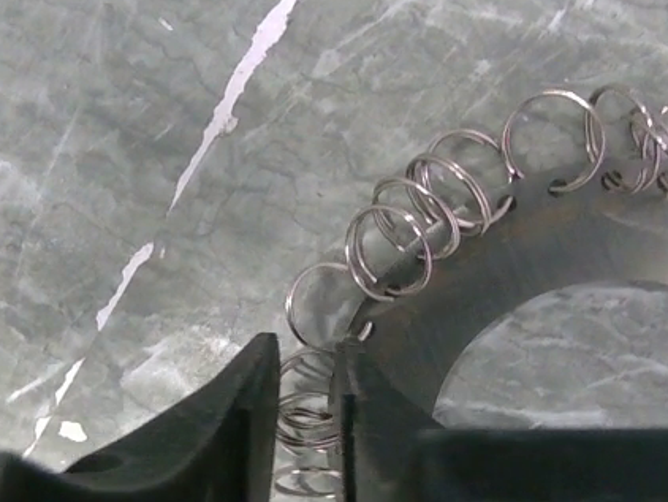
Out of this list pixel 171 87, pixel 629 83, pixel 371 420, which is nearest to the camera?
pixel 371 420

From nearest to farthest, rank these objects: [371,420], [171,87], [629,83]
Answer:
[371,420], [629,83], [171,87]

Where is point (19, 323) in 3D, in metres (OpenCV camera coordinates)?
(-0.092, 0.021, 0.181)

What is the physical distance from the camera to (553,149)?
144mm

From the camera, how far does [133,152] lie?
0.546ft

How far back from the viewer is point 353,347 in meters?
0.133

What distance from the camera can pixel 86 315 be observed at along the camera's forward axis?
0.577 ft

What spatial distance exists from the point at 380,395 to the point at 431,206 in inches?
2.47

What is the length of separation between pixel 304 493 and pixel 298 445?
14 mm

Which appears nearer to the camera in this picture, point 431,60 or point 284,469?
point 431,60

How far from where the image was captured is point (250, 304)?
0.165 m

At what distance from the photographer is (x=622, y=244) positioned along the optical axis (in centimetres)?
14.3

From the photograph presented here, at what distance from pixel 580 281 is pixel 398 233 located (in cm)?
4.4

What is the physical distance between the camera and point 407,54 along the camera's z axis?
5.83 inches

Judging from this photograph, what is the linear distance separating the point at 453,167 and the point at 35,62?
116mm

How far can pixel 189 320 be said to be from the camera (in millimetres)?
169

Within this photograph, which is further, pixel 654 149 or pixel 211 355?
pixel 211 355

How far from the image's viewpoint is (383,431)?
8.5 centimetres

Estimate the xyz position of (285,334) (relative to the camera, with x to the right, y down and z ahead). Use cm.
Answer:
(-1.3, 2.2, 16.3)

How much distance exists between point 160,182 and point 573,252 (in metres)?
0.106

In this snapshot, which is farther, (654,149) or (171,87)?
(171,87)

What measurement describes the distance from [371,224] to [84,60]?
8.8 cm

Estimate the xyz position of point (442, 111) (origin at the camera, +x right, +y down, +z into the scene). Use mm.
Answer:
(26, -33, 148)
